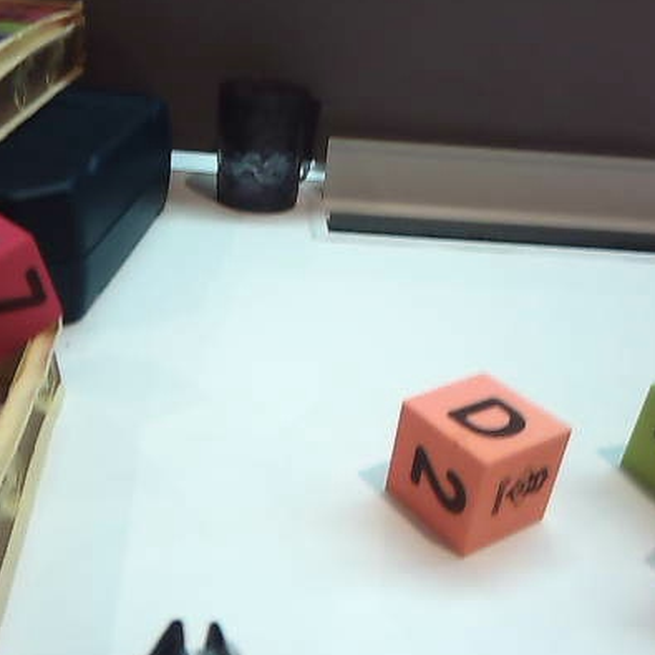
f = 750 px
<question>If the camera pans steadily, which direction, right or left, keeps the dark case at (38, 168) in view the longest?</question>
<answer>left</answer>
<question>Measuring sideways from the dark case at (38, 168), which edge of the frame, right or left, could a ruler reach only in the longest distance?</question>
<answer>right</answer>
